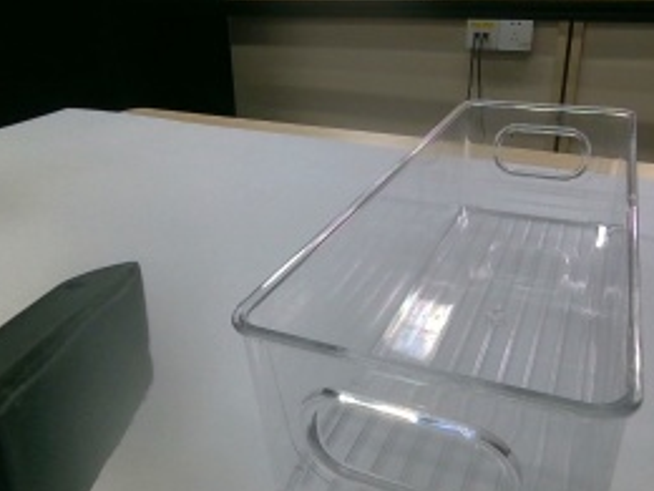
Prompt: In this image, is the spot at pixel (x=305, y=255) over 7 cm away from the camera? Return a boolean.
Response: True

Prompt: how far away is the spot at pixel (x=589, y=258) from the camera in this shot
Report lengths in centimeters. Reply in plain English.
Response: The spot at pixel (x=589, y=258) lies at roughly 29.4 cm from the camera.

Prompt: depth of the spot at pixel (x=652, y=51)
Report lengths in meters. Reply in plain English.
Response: Measured from the camera, the spot at pixel (x=652, y=51) is 1.250 m away.

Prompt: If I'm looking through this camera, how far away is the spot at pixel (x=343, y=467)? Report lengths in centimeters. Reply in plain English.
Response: The spot at pixel (x=343, y=467) has a depth from the camera of 15.5 cm.

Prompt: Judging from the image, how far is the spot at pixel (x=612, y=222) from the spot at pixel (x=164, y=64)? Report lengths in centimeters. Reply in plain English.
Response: The spot at pixel (x=612, y=222) and the spot at pixel (x=164, y=64) are 137.9 cm apart.

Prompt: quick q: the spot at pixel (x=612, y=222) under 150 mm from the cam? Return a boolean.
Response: False

